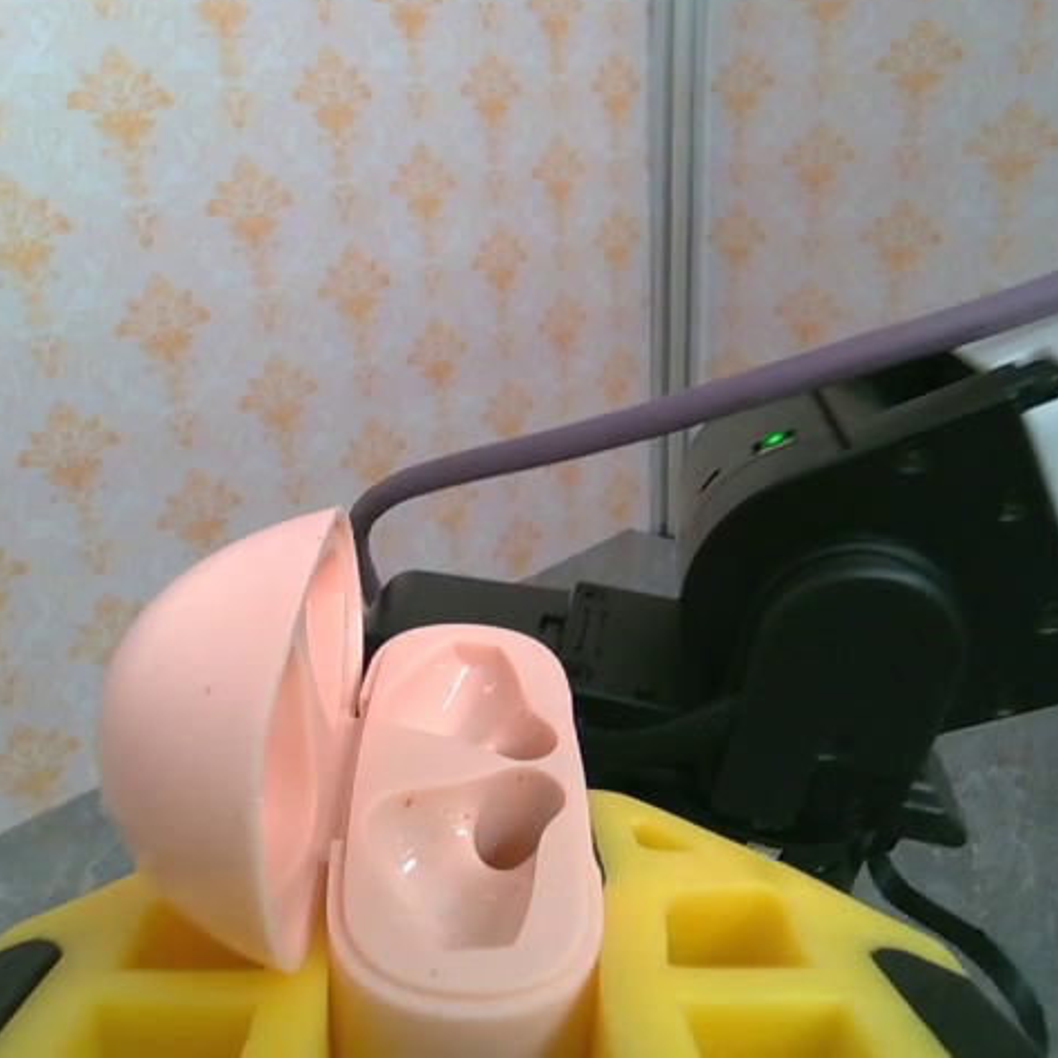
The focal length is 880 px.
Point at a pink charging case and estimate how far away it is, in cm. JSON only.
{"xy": [412, 795], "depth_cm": 7.2}
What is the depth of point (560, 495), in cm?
82.0
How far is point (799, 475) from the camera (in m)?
0.14
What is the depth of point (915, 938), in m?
0.06
